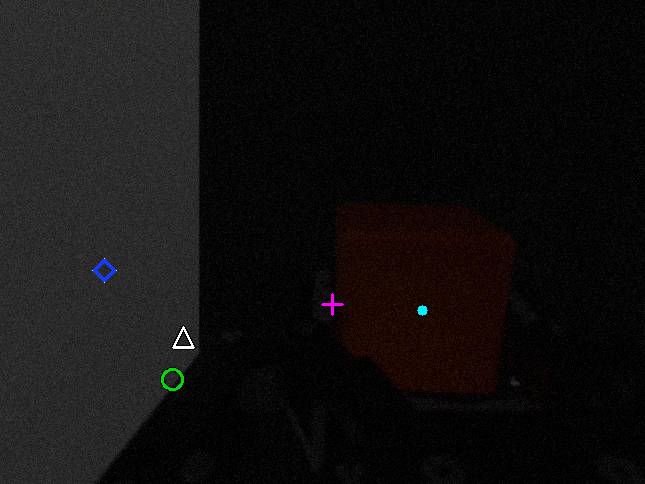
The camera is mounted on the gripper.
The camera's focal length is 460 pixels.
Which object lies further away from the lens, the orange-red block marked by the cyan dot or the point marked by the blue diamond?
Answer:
The point marked by the blue diamond.
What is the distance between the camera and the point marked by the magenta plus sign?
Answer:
14.9 centimetres.
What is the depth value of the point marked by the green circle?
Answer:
25.0 centimetres.
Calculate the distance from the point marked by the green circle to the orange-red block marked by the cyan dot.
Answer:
16.5 centimetres.
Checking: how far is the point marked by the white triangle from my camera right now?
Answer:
24.6 centimetres.
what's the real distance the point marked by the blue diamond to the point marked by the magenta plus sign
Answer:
15.0 centimetres.
